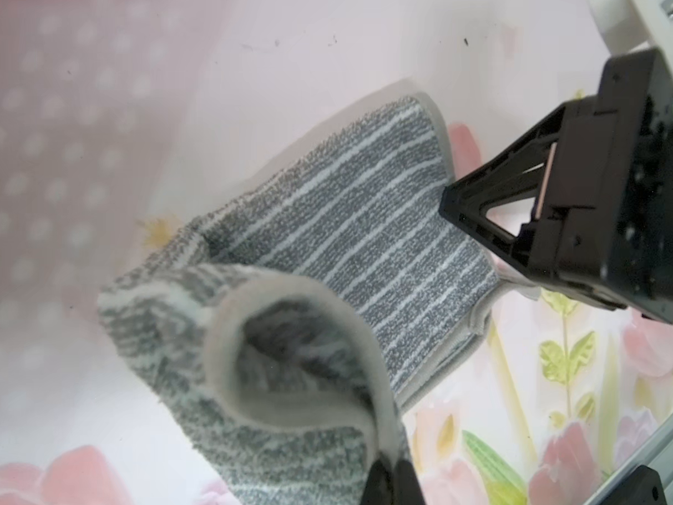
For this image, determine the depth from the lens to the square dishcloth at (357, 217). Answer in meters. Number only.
0.185
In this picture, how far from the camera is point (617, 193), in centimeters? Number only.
10.8
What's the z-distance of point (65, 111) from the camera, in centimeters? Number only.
16.0
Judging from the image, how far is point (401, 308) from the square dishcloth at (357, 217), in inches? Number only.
1.9
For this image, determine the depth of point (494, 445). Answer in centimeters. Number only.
20.9
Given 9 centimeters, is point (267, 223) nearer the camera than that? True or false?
False.
